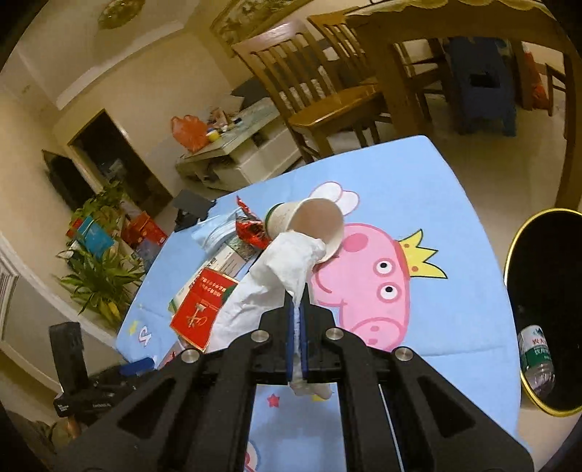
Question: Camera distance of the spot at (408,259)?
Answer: 19.8 centimeters

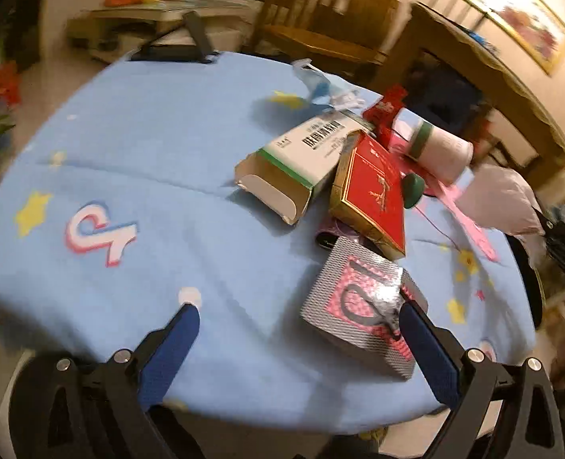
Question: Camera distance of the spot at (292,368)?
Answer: 11.2 centimeters

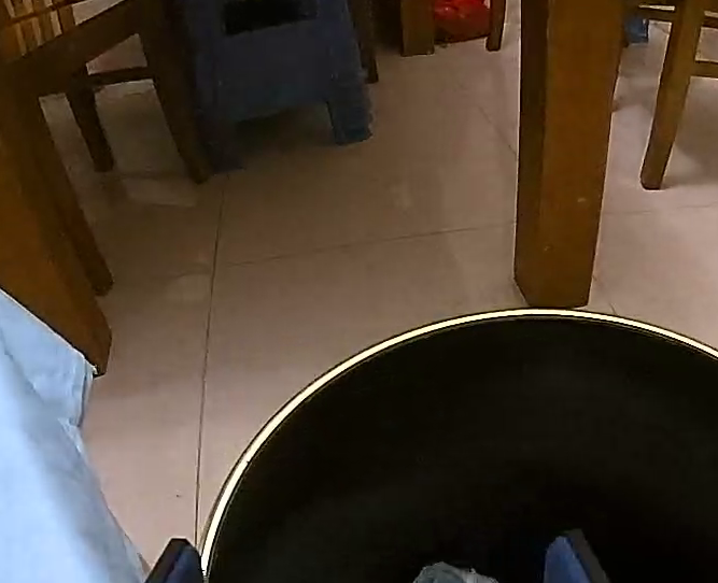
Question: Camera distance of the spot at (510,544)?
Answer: 35.6 centimeters

